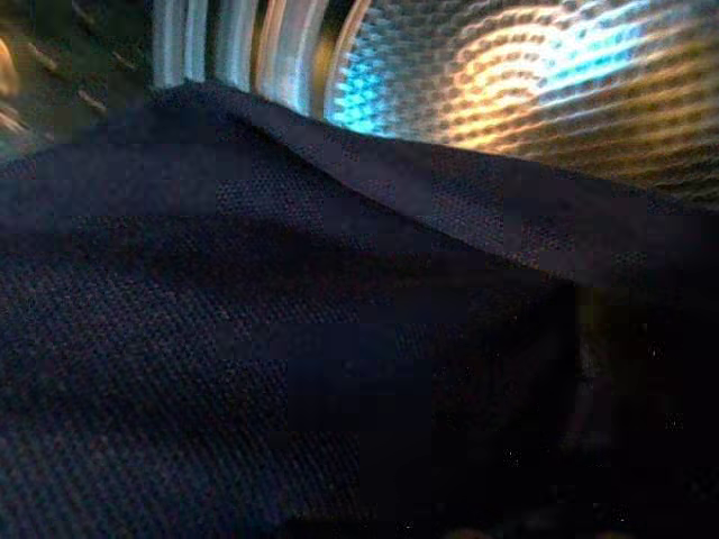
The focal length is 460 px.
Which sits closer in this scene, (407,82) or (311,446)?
(311,446)

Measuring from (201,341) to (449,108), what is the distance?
0.358 m

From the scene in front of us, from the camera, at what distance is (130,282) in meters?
0.064

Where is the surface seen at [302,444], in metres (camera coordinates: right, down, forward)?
(-0.008, 0.025, 0.062)

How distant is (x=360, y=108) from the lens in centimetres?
41.2

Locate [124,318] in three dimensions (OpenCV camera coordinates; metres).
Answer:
(-0.032, 0.007, 0.062)

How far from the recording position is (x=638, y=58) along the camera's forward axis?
0.301 meters

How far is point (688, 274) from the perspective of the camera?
0.277ft

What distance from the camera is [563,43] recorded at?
320mm

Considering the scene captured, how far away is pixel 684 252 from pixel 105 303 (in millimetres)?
99

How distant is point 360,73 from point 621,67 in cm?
20.6

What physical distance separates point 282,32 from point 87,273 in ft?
1.250

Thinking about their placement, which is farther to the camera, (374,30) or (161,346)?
(374,30)

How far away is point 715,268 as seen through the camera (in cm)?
8.6

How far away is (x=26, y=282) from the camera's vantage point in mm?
63

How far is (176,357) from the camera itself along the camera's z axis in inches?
2.40

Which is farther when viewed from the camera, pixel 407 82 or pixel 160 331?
pixel 407 82
